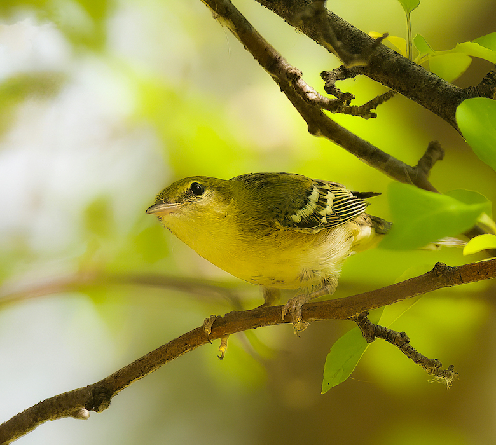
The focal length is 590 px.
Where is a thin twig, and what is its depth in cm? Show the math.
Pixel: (404, 348)
Edges: (353, 318), (453, 377)
Span in the image = √((453 − 353)² + (377 − 318)²) = 116 px
Actual span ≈ 4.6 cm
Depth = focal length × actual span / span in the image = 590 × 4.6 / 116 = 23.4 cm
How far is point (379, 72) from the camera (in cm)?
23.8
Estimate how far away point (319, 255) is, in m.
0.294
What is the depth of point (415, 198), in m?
0.168
